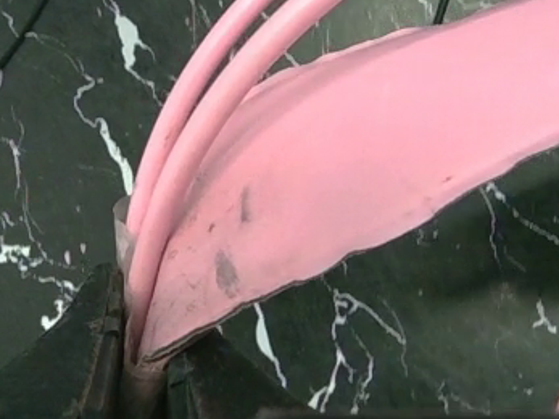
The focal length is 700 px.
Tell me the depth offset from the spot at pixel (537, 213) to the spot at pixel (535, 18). -22.5 centimeters
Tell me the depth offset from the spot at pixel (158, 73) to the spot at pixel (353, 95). -25.0 centimeters
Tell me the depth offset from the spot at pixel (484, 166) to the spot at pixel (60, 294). 29.4 centimeters
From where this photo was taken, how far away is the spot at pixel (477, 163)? 9.9 centimeters
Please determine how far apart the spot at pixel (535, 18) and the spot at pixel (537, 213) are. 24.0 centimeters
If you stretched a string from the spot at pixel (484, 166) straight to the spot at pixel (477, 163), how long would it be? 0.1 centimeters
